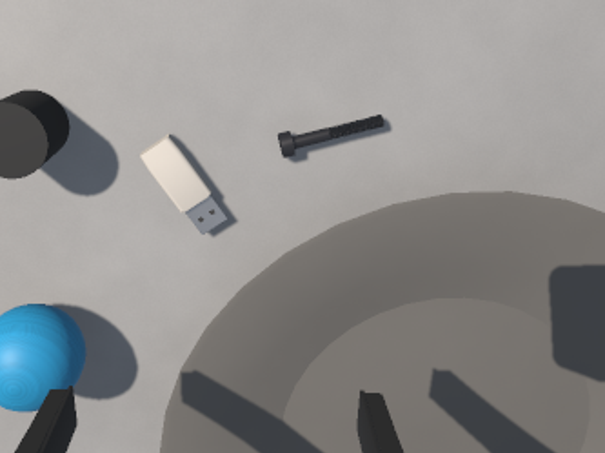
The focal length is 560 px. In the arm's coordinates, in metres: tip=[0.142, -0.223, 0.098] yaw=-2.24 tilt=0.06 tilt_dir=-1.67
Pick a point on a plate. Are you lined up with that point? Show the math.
Plate: at (467, 364)
Going straight down, the gripper lands at: (218, 317)
Error right in the image ≈ 0.107 m
Error up in the image ≈ -0.034 m
Image right, in the arm's axes = (cos(yaw), sin(yaw)) = (cos(-2.24), sin(-2.24)) = (-0.620, -0.784)
Image up, in the arm's axes = (-sin(yaw), cos(yaw)) = (0.784, -0.620)
Move = error right × image right + error up × image up = 0.107 × (-0.620, -0.784) + (-0.034) × (0.784, -0.620) = (-0.093, -0.063) m
Target = tip + move = (0.142, -0.223) + (-0.093, -0.063) = (0.049, -0.286) m
Distance to move = √((-0.093)² + (-0.063)²) = 0.112 m
Lined up (within 0.02 m)? 0.112 ≥ 0.02, so no
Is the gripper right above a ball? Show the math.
Ball: at (29, 355)
Going straight down, the gripper lands at: (218, 317)
Error right in the image ≈ -0.067 m
Error up in the image ≈ -0.006 m
Image right, in the arm's axes = (cos(yaw), sin(yaw)) = (cos(-2.24), sin(-2.24)) = (-0.620, -0.784)
Image up, in the arm's axes = (-sin(yaw), cos(yaw)) = (0.784, -0.620)
Move = error right × image right + error up × image up = -0.067 × (-0.620, -0.784) + (-0.006) × (0.784, -0.620) = (0.037, 0.056) m
Target = tip + move = (0.142, -0.223) + (0.037, 0.056) = (0.179, -0.167) m
Distance to move = √(0.037² + 0.056²) = 0.067 m
Lined up (within 0.02 m)? 0.067 ≥ 0.02, so no
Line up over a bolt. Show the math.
Bolt: at (326, 133)
Going straight down, the gripper lands at: (218, 317)
Error right in the image ≈ 0.039 m
Error up in the image ≈ 0.068 m
Image right, in the arm's axes = (cos(yaw), sin(yaw)) = (cos(-2.24), sin(-2.24)) = (-0.620, -0.784)
Image up, in the arm's axes = (-sin(yaw), cos(yaw)) = (0.784, -0.620)
Move = error right × image right + error up × image up = 0.039 × (-0.620, -0.784) + 0.068 × (0.784, -0.620) = (0.029, -0.073) m
Target = tip + move = (0.142, -0.223) + (0.029, -0.073) = (0.171, -0.296) m
Distance to move = √(0.029² + (-0.073)²) = 0.079 m
Lined up before moving (within 0.02 m)? 0.079 ≥ 0.02, so no
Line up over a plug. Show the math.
Plug: at (184, 182)
Going straight down, the gripper lands at: (218, 317)
Error right in the image ≈ -0.013 m
Error up in the image ≈ 0.050 m
Image right, in the arm's axes = (cos(yaw), sin(yaw)) = (cos(-2.24), sin(-2.24)) = (-0.620, -0.784)
Image up, in the arm's axes = (-sin(yaw), cos(yaw)) = (0.784, -0.620)
Move = error right × image right + error up × image up = -0.013 × (-0.620, -0.784) + 0.050 × (0.784, -0.620) = (0.047, -0.021) m
Target = tip + move = (0.142, -0.223) + (0.047, -0.021) = (0.189, -0.244) m
Distance to move = √(0.047² + (-0.021)²) = 0.051 m
Lined up before moving (within 0.02 m)? 0.051 ≥ 0.02, so no
